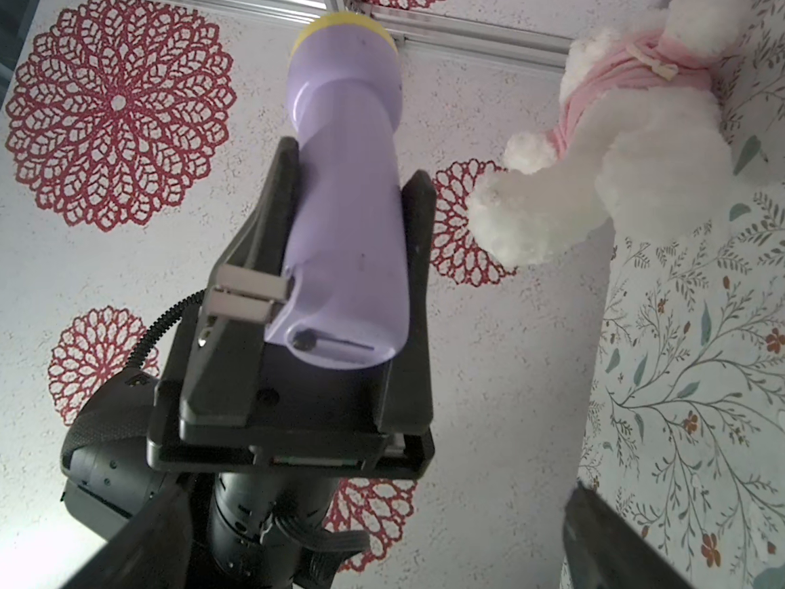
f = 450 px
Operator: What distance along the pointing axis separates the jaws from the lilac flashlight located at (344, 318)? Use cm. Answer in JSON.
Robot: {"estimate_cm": 2.7}
